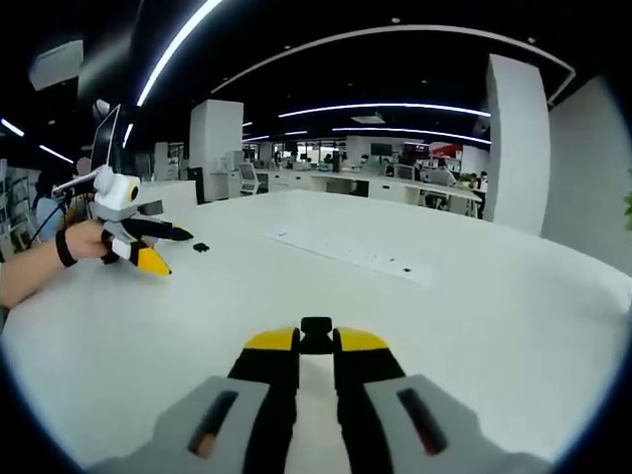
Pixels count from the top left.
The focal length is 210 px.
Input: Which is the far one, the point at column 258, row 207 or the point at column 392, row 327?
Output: the point at column 258, row 207
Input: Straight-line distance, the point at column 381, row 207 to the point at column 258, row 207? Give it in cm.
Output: 40.9 cm
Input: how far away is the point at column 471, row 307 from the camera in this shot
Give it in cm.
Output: 18.4 cm
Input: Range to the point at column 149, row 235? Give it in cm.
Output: 28.6 cm
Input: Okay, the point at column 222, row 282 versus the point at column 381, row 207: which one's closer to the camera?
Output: the point at column 222, row 282
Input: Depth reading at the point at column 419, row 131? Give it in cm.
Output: 451.9 cm
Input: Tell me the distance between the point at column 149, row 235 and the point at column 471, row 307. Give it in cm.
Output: 48.2 cm
